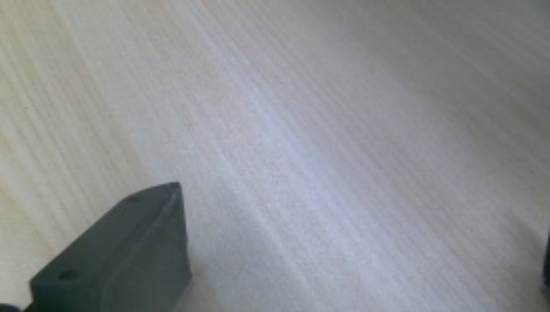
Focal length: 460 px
### From the spot at 226,156, how far is the spot at 70,197, in cm?
roughly 4 cm

### Camera-to-spot at 226,156 range, in cm?
roughly 12 cm

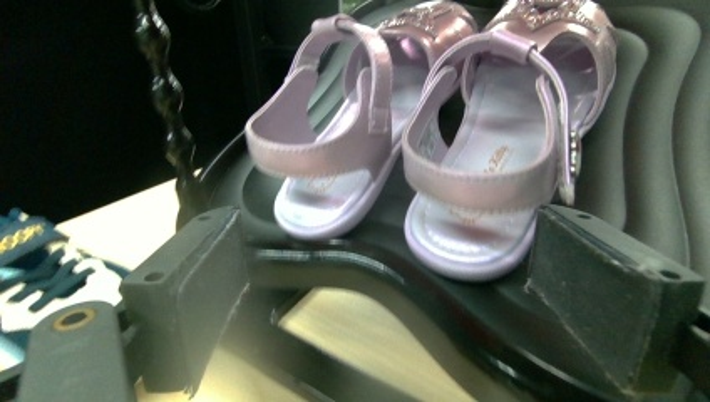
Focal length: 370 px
### From the spot at 188,59, how far is the spot at 161,206, in cm?
roughly 93 cm

### Camera-to-spot at 188,59 range, in cm?
roughly 119 cm

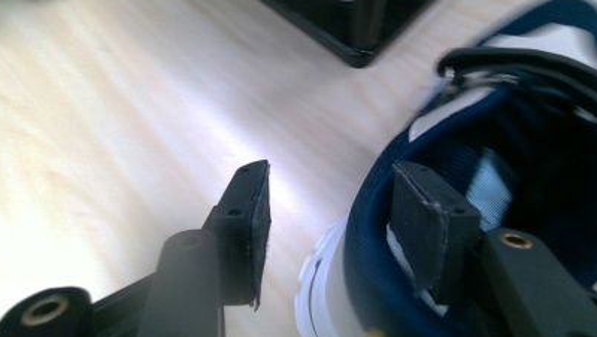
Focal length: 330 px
### From the spot at 93,121, how far is the spot at 81,230, in cm?
roughly 7 cm

### Camera-to-spot at 93,121 range, in cm?
roughly 22 cm

